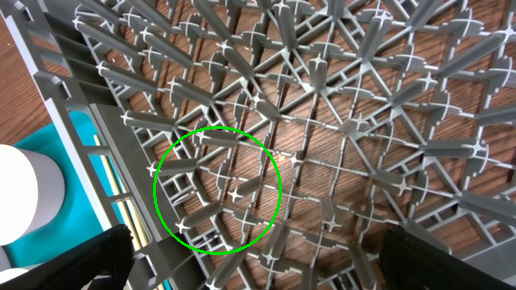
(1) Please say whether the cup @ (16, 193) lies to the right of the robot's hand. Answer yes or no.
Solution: no
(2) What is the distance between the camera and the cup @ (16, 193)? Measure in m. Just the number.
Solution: 0.301
